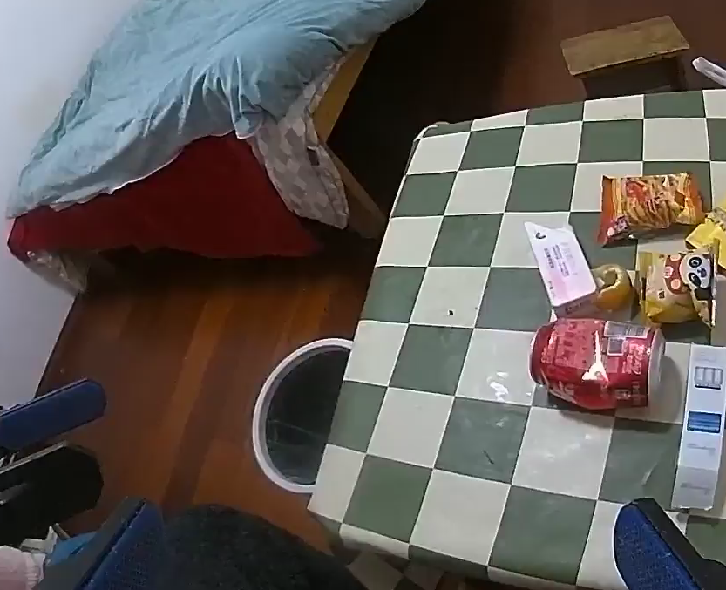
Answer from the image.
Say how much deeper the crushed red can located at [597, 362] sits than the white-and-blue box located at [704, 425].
About 57 millimetres.

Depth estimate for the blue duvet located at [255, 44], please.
About 945 millimetres.

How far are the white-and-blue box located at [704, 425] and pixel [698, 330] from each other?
About 108 millimetres.

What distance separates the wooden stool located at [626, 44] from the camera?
About 1000 millimetres.

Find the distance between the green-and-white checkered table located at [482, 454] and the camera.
About 479 millimetres.

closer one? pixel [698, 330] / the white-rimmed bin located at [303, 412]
Pixel [698, 330].

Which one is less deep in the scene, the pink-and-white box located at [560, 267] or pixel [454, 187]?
The pink-and-white box located at [560, 267].

